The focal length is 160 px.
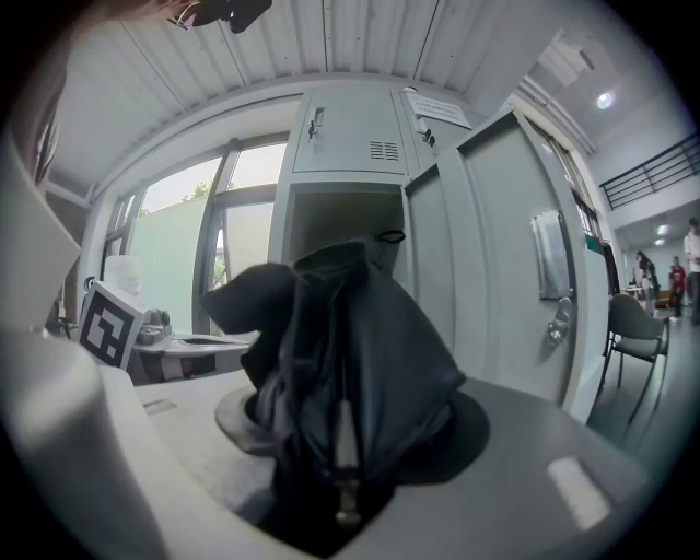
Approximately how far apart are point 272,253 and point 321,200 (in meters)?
0.171

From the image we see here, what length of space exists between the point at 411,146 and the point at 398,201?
15.6cm

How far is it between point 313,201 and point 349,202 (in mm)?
87

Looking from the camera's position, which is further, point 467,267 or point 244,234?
point 244,234

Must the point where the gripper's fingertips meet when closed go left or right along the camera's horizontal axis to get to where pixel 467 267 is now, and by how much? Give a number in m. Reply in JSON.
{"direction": "right", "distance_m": 0.161}

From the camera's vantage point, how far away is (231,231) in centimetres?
110.7

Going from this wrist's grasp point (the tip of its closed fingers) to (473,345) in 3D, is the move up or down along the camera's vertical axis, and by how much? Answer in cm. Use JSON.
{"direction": "down", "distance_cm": 3.1}

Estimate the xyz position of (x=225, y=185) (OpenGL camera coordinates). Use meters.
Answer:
(-1.098, 0.819, -1.122)

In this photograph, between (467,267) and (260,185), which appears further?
(260,185)

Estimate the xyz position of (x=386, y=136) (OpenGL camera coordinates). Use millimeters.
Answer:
(89, 362, -336)

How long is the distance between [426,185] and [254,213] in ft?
4.086

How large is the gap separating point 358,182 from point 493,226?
0.874 ft

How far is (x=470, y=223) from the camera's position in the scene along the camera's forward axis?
0.186m

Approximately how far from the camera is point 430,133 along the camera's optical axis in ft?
1.037

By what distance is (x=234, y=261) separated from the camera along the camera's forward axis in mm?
1111

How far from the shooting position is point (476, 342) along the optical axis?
0.170 meters

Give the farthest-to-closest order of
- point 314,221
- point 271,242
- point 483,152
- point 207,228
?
point 207,228
point 314,221
point 271,242
point 483,152

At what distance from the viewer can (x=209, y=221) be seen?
1030mm

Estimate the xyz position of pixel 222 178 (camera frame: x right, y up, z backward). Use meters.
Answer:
(-1.109, 0.862, -1.075)

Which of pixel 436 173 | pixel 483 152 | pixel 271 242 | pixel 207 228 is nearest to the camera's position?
pixel 483 152

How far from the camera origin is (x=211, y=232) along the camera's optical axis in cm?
105.6

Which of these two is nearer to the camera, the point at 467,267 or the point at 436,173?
the point at 467,267

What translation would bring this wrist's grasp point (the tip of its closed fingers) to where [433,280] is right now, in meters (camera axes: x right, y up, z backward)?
(0.144, 0.050, -0.152)

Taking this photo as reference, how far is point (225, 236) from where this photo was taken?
110.7 centimetres

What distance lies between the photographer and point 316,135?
33.2 cm

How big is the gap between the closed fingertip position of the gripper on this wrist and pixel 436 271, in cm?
21.6

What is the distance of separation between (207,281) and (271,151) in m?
1.213
